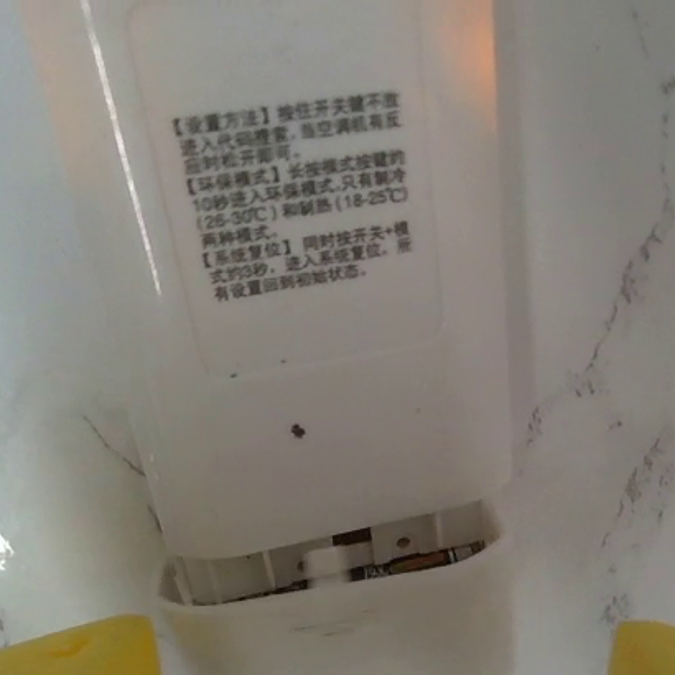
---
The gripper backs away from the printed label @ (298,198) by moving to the right.
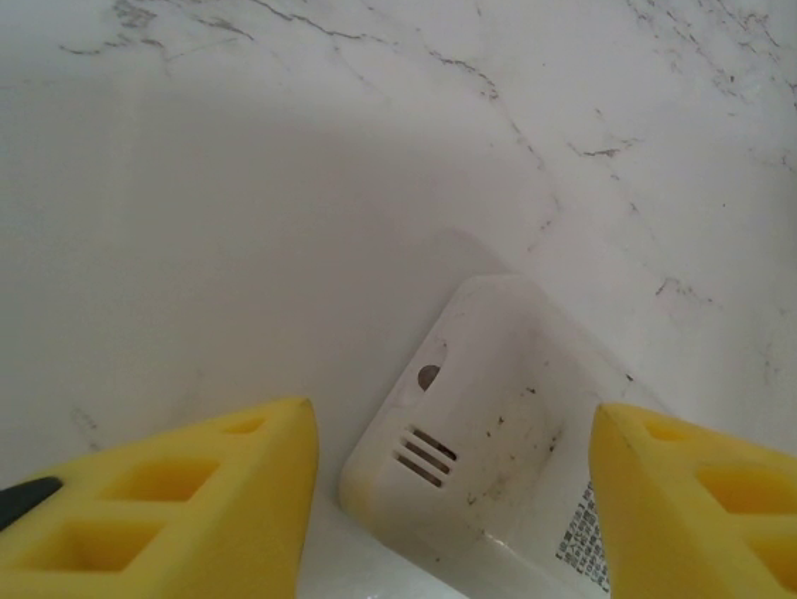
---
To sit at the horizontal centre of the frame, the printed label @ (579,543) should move left.
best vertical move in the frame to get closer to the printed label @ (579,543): down
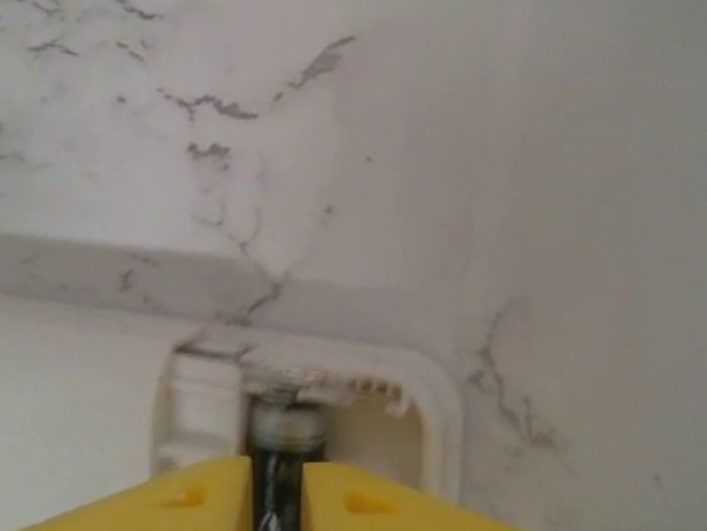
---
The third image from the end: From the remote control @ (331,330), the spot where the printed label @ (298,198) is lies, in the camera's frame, 0.3 centimeters left, 1.5 centimeters up and 0.6 centimeters back.
